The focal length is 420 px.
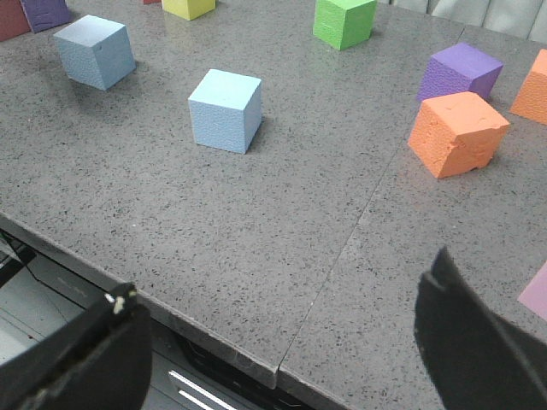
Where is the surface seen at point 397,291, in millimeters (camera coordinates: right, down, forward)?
(105, 80, 351)

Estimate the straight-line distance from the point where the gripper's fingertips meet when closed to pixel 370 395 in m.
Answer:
0.22

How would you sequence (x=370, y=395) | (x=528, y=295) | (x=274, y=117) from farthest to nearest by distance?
(x=274, y=117), (x=528, y=295), (x=370, y=395)

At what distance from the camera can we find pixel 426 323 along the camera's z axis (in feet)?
0.36

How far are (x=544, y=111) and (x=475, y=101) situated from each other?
130 mm

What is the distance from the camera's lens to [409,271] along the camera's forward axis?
36.4cm

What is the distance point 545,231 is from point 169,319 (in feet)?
1.16

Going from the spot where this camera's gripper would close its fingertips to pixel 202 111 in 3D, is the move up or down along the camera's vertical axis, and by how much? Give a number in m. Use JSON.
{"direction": "up", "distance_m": 0.118}

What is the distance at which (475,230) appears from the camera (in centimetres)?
39.7

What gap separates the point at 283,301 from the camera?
0.34 meters

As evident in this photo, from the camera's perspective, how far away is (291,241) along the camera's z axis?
382mm

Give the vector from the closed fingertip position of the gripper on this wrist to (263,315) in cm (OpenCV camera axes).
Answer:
(-0.9, 6.3, 21.6)

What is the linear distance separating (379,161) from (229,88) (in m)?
0.18

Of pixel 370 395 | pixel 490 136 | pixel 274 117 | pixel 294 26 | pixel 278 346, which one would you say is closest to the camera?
pixel 370 395

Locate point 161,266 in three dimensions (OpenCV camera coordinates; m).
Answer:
(-0.094, 0.061, 0.360)

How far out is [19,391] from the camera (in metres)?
0.07

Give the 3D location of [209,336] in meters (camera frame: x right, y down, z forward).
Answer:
(-0.047, 0.108, 0.322)

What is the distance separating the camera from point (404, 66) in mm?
591

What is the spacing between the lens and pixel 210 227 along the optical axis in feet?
1.28

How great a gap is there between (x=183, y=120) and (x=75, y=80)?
165mm

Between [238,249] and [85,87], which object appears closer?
[238,249]

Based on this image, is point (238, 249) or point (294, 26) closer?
point (238, 249)

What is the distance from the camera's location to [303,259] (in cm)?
37.0

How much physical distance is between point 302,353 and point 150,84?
0.39m

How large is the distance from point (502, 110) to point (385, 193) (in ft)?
0.74

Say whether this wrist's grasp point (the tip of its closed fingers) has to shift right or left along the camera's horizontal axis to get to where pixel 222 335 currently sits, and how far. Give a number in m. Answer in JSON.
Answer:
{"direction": "left", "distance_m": 0.040}

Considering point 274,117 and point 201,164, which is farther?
point 274,117
